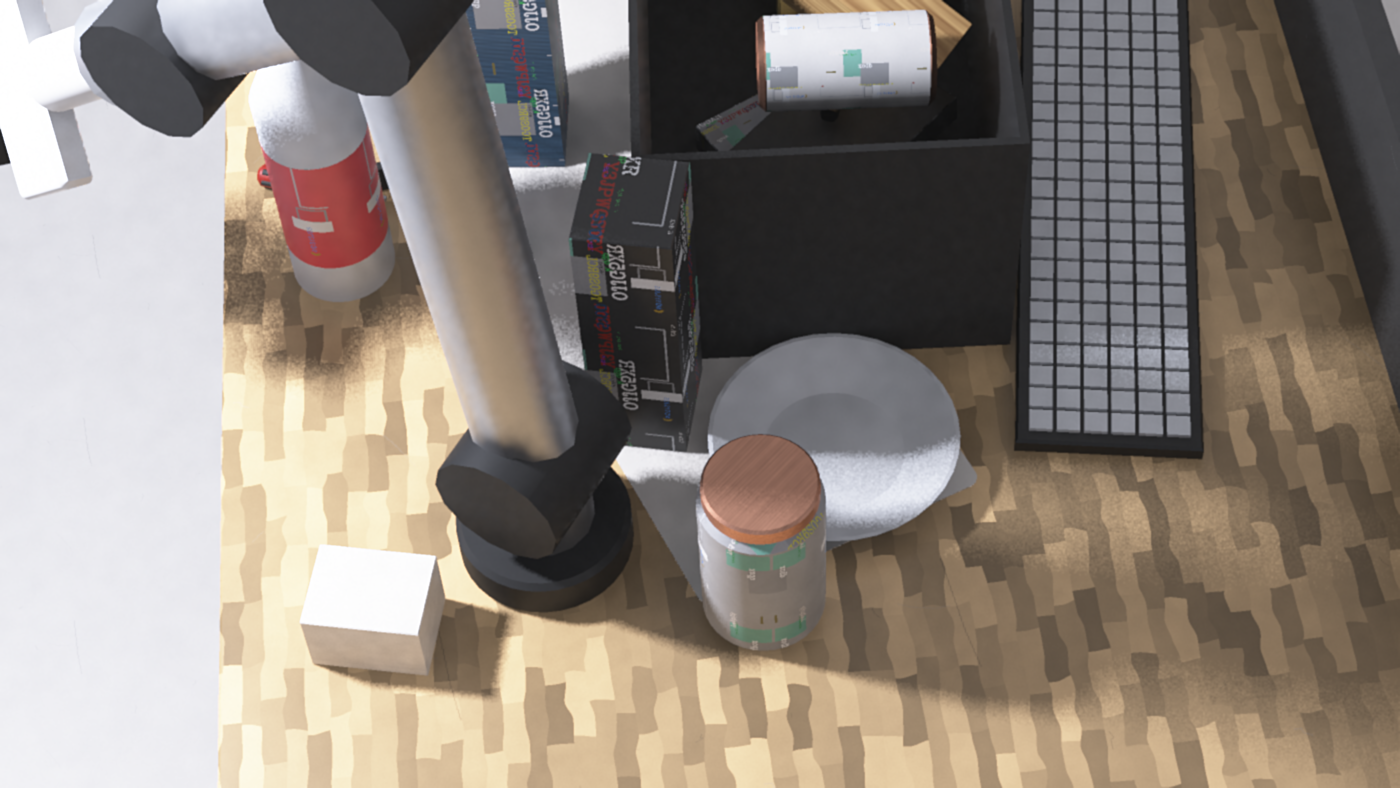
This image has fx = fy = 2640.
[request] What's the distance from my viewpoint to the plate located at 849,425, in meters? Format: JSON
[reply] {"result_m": 1.86}
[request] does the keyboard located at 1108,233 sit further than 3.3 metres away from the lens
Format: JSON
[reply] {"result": false}
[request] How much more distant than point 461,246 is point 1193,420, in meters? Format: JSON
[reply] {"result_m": 0.32}
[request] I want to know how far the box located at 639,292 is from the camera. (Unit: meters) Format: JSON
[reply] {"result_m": 1.71}
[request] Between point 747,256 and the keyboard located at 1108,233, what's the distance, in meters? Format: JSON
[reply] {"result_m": 0.30}
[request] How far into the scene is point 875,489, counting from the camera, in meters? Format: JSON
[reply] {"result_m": 1.83}
